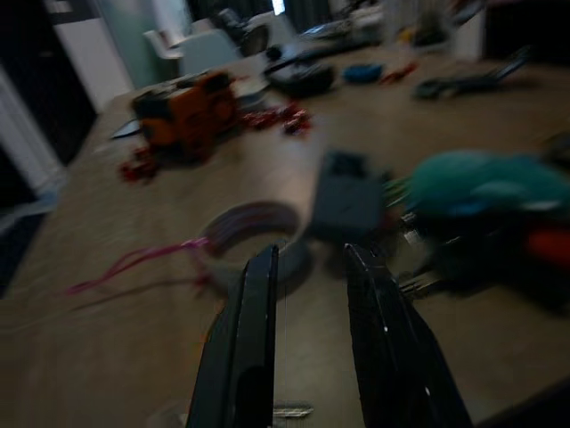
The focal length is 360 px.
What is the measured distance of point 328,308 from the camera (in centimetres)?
22.7

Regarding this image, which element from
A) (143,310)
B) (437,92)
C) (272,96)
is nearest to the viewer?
(143,310)

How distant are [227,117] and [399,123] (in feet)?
0.823

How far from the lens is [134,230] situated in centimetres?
36.2

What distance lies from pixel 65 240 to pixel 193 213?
0.470 feet

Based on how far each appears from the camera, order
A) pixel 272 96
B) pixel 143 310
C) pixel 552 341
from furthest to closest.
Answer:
pixel 272 96 → pixel 143 310 → pixel 552 341

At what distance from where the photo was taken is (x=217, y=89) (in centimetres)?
51.8

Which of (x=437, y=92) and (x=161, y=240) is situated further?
(x=437, y=92)

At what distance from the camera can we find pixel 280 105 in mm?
614

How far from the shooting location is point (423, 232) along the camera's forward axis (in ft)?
0.847

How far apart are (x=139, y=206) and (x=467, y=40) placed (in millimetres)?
615

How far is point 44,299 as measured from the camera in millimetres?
299

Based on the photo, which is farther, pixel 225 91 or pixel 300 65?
pixel 300 65

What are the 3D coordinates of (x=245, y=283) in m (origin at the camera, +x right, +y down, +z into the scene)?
(-0.010, 0.016, 0.087)

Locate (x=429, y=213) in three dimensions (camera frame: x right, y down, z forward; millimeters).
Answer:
(100, -2, 249)

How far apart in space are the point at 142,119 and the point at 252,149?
6.12 inches

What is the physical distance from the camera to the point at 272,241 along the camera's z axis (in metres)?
0.297

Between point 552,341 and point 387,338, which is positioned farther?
point 552,341

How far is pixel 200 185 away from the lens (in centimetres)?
41.5

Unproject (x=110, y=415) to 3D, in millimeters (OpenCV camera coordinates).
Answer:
(-97, 110, 195)

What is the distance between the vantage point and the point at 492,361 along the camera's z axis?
176 mm

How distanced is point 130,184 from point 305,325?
0.343 meters

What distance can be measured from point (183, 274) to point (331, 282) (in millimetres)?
119
